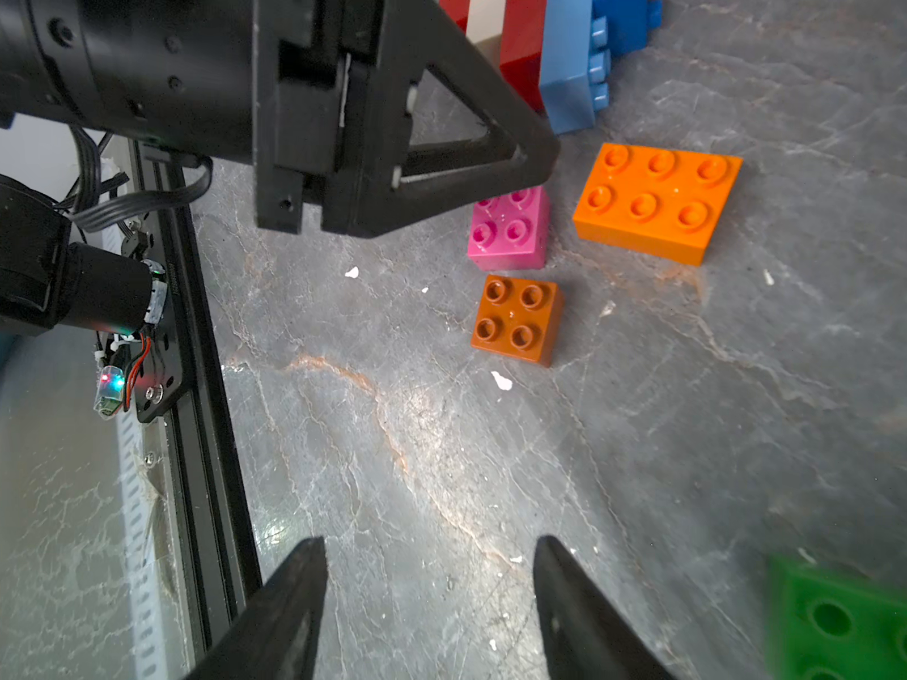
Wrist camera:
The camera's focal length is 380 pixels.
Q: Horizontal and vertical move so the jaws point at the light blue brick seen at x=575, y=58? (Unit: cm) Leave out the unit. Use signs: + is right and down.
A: 5.9, -11.4
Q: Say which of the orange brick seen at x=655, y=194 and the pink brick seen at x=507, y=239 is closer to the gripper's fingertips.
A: pink brick
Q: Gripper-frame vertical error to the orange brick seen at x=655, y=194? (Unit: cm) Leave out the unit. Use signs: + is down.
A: -6.9
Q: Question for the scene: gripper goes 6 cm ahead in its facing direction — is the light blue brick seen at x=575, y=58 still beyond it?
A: yep
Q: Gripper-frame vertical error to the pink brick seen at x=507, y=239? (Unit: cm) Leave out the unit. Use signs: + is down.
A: -5.0
